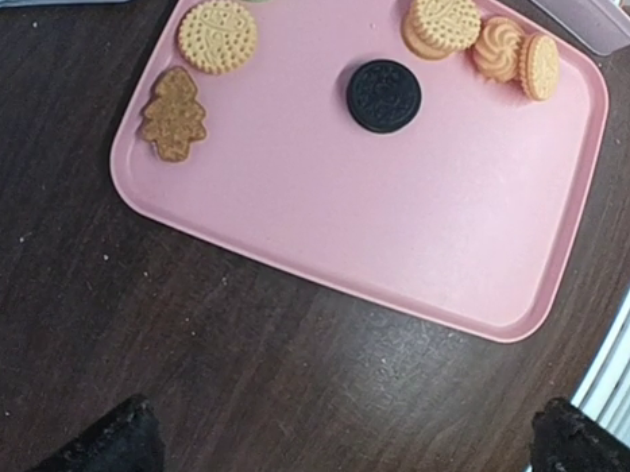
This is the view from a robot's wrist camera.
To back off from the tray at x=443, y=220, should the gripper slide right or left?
left
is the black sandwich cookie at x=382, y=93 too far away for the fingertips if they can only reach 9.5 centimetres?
yes
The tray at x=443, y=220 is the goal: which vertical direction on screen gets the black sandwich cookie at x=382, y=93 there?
down
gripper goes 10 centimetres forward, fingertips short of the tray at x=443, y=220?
yes
